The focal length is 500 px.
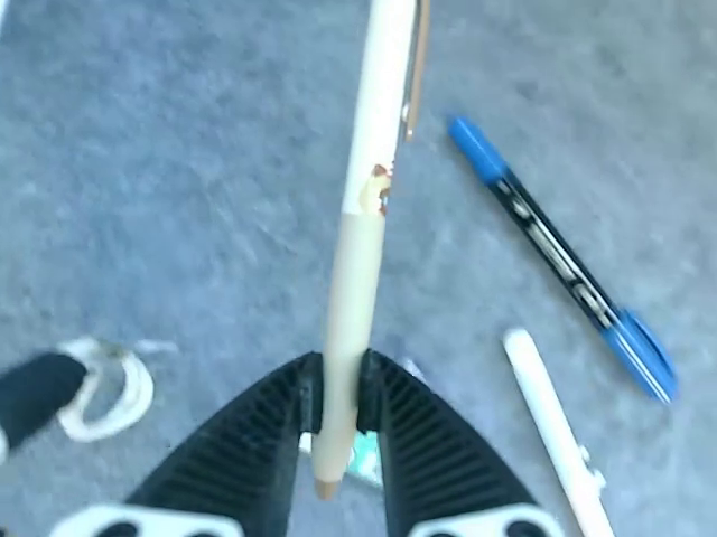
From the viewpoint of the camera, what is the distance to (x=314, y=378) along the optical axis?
118 millimetres

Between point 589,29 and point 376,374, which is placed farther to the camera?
point 589,29

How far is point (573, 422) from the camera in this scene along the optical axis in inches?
8.47

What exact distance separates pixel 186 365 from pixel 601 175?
182mm

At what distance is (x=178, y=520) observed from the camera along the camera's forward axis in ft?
0.244

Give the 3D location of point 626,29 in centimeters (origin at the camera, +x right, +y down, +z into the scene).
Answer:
(8.8, -8.3, 17.6)

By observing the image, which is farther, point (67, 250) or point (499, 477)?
point (67, 250)

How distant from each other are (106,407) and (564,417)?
19.5 centimetres

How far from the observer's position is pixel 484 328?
205 mm

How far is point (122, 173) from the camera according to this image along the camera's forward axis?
0.194m

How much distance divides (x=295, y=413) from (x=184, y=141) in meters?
0.127

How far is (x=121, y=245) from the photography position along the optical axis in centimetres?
20.2

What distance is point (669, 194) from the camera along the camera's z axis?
19.0 centimetres

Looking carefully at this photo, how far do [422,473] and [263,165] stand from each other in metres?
0.137

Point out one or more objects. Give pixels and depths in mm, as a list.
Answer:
- blue marker (561, 263): 188 mm
- white pen (550, 431): 209 mm
- cream pen (364, 203): 117 mm
- grey carpet (168, 168): 193 mm

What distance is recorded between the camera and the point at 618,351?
198 mm

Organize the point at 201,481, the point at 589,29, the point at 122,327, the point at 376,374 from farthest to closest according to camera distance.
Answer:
the point at 122,327
the point at 589,29
the point at 376,374
the point at 201,481

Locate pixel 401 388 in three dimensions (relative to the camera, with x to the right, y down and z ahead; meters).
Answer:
(0.007, 0.027, 0.113)
